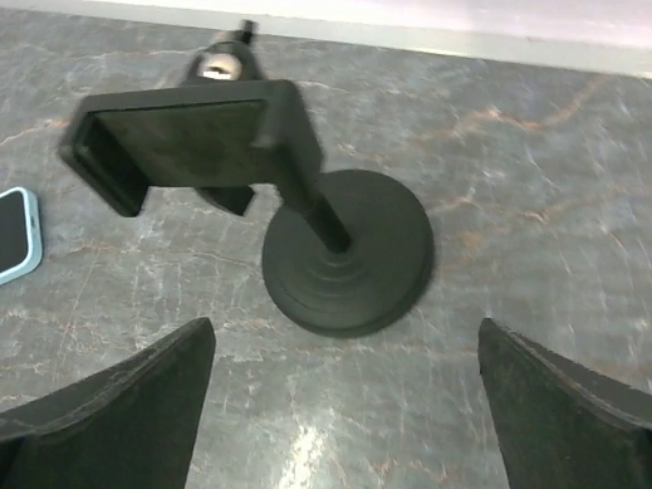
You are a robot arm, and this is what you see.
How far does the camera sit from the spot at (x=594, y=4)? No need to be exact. 32 cm
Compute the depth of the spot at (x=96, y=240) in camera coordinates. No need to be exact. 39 cm
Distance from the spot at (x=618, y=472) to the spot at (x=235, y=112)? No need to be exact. 12 cm
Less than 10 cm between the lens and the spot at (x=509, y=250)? No
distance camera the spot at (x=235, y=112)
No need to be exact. 14 cm
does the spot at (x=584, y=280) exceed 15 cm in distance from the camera Yes
